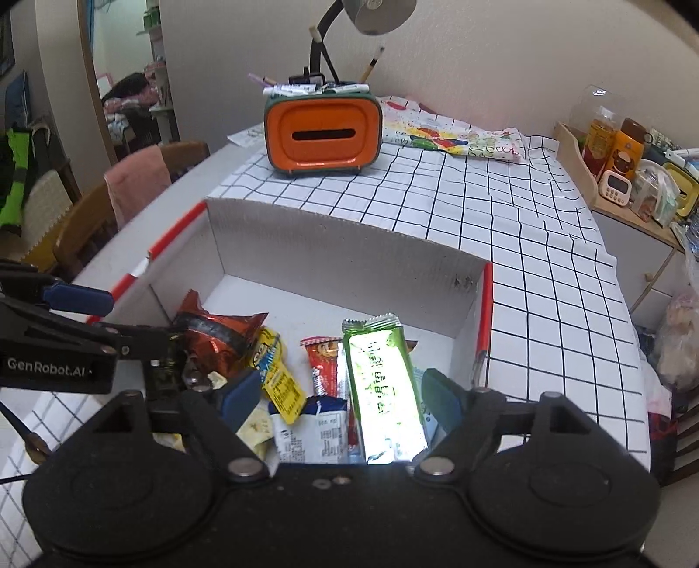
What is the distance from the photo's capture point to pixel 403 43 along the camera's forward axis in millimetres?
642

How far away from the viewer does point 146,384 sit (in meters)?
0.220

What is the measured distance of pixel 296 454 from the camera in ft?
0.689

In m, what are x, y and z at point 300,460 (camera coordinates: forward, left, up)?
(0.207, 0.030, -0.114)

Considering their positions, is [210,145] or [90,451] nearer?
[90,451]

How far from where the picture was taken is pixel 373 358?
232 mm

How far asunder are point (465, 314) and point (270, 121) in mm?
394

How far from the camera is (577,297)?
35.4 centimetres

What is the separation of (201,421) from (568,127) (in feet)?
3.037

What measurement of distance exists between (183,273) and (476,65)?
82.0 cm

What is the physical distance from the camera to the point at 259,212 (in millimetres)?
289

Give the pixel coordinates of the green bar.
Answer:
(385, 393)

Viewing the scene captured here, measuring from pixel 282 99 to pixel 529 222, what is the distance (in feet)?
1.399

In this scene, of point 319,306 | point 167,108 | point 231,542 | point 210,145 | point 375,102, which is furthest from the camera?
point 167,108

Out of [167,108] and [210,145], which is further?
[167,108]

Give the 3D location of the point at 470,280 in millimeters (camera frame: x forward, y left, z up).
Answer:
(255, -104, 14)

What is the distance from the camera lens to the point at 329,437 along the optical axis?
0.683 feet

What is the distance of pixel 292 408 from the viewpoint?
0.224 metres
